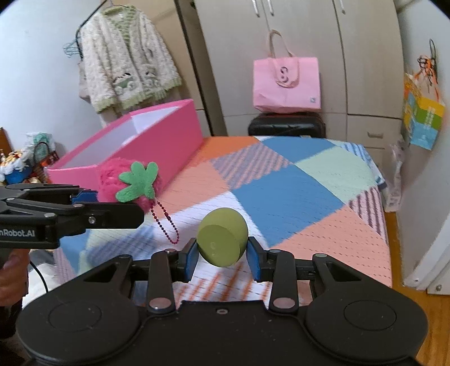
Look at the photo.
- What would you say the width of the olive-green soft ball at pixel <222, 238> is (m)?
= 0.033
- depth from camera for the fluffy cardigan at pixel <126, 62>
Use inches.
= 34.4
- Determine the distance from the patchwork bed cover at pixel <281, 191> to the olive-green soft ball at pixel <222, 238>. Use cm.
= 18.1
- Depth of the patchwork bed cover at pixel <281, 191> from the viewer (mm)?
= 289
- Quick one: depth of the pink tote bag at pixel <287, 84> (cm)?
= 82.6
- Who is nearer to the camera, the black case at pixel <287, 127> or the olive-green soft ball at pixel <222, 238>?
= olive-green soft ball
